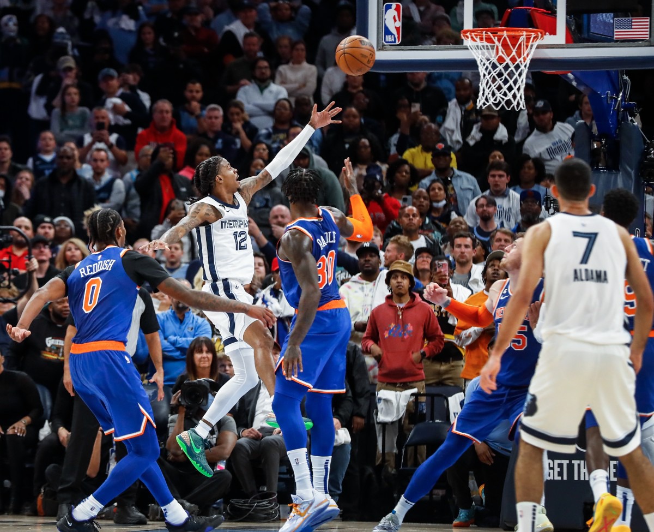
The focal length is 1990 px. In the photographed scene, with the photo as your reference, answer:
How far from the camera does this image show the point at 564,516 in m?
17.7

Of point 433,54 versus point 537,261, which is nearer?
point 537,261

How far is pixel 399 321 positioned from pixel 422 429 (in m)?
1.88

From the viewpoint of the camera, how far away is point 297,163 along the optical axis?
28359 mm

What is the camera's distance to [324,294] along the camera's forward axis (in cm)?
1612

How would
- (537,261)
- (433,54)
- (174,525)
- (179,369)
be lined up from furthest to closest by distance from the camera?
1. (179,369)
2. (433,54)
3. (174,525)
4. (537,261)

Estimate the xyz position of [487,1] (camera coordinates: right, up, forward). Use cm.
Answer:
(186, 307, 2308)

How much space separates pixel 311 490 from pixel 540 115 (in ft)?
50.7

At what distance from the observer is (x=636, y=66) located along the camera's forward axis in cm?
1784

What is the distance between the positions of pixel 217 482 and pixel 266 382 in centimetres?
308

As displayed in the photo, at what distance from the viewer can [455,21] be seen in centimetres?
3005

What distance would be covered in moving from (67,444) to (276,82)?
47.2 feet

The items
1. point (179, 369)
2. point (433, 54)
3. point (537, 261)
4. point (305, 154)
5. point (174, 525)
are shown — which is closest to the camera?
point (537, 261)

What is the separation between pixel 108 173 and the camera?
3142cm

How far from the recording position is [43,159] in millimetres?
31125

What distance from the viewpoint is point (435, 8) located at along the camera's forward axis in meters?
29.8

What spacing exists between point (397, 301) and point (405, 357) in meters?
0.87

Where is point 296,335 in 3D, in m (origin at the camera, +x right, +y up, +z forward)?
(-0.23, -0.53, 15.27)

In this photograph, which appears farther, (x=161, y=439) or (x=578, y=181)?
(x=161, y=439)

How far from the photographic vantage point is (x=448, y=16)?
99.9 ft

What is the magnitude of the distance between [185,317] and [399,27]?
5018mm

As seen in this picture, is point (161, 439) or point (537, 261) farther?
point (161, 439)

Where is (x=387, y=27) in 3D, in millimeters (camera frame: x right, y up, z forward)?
(611, 2394, 19984)
